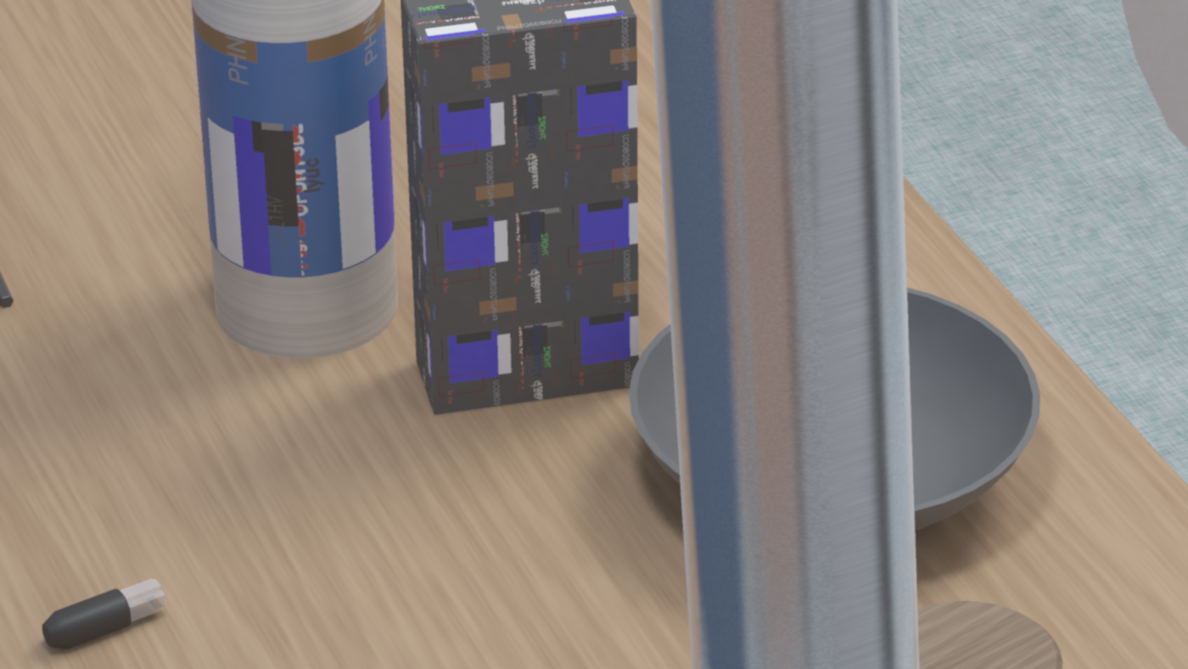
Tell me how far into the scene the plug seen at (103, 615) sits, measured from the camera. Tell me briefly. I'd say 5.1 feet.
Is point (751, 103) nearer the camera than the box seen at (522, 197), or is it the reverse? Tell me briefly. Closer: point (751, 103)
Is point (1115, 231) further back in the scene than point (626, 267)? yep
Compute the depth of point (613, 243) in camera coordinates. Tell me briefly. Looks like 5.4 feet.
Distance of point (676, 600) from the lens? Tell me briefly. Roughly 5.1 feet.
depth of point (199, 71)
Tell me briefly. About 5.4 feet from the camera.
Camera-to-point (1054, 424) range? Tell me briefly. Somewhere near 5.4 feet.
